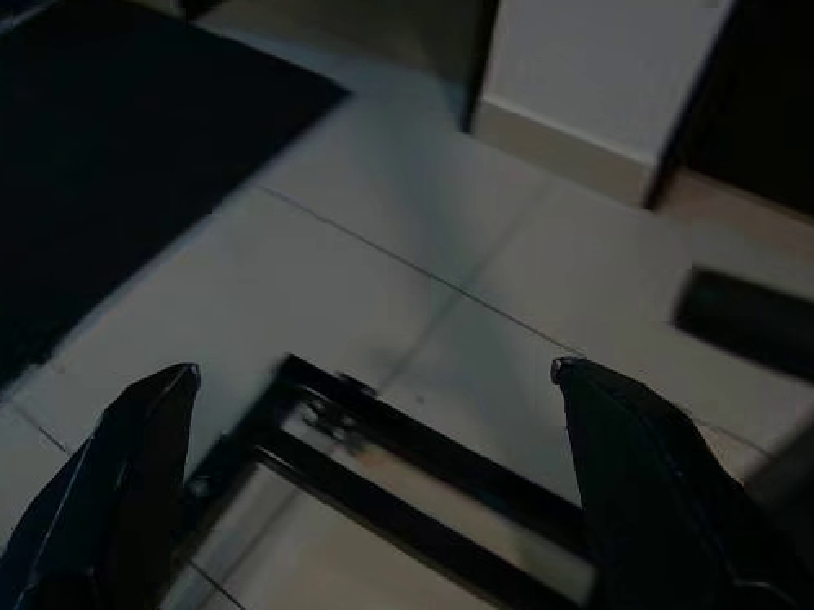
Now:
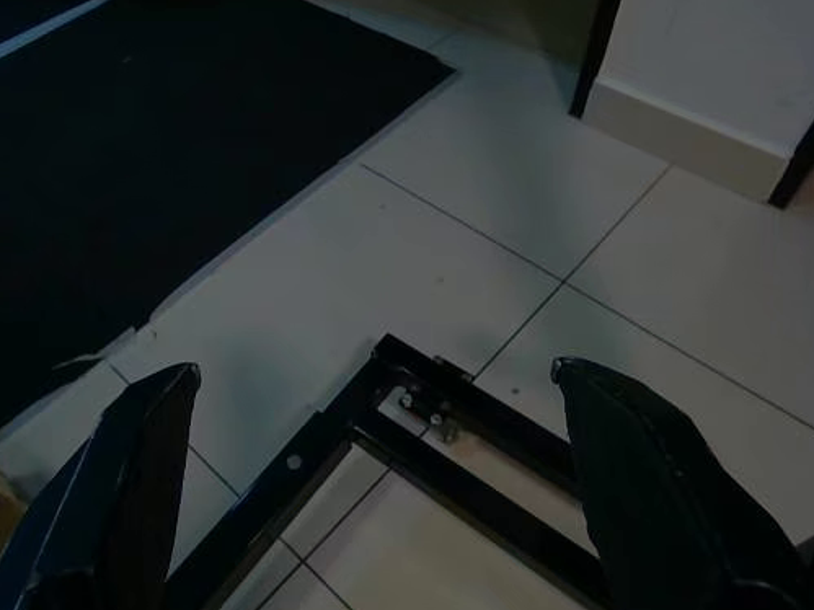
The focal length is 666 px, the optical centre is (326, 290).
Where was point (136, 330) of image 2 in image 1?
[38, 367]
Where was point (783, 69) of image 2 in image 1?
[641, 85]
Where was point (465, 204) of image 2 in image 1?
[365, 222]
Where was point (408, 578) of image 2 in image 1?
[323, 593]
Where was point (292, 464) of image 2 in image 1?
[199, 488]
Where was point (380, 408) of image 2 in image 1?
[285, 427]
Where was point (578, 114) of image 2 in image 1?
[467, 130]
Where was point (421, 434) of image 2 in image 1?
[328, 451]
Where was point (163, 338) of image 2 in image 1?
[69, 374]
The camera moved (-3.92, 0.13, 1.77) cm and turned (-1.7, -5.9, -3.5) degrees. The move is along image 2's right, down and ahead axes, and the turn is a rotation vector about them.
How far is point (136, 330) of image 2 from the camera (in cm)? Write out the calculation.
Match in image 1: (38, 367)
Lens distortion: small
Without the rotation = (38, 367) rotated by (1.7, 5.9, 3.5) degrees = (113, 330)
Parallax in x = 113 − 136 = -23 px
Pixels from centre = 113 − 326 = -213 px
Depth = (focal length × move right − pixels from centre × move ahead) ÷ parallax = (666 × (-3.92) − (-213) × 1.77) ÷ (-23) = (-2610.72 − (-377.01)) ÷ (-23) = -2233.71 ÷ (-23) = 97.1 cm
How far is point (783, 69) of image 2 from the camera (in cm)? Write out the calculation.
Match in image 1: (641, 85)
Lens distortion: small
Without the rotation = (641, 85) rotated by (1.7, 5.9, 3.5) degrees = (747, 74)
Parallax in x = 747 − 783 = -36 px
Pixels from centre = 747 − 326 = 421 px
Depth = (focal length × move right − pixels from centre × move ahead) ÷ parallax = (666 × (-3.92) − 421 × 1.77) ÷ (-36) = (-2610.72 − 745.17) ÷ (-36) = -3355.89 ÷ (-36) = 93.2 cm
